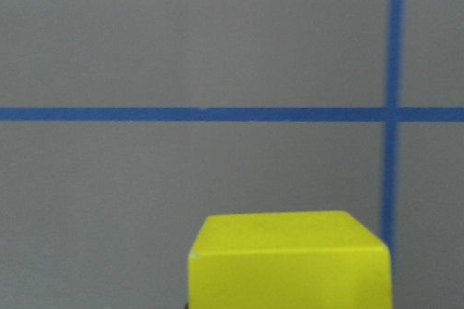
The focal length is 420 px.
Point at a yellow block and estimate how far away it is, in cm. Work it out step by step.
Pixel: (290, 261)
Opposite edges: (188, 261), (389, 261)
Size in the image = 389 − 188 = 201 px
Actual size ≈ 4.9 cm
Distance = focal length × actual size ÷ size in the image = 420 × 4.9 ÷ 201 = 10.2 cm
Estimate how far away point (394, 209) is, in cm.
27.9
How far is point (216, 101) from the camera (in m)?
0.293
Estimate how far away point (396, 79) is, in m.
0.282
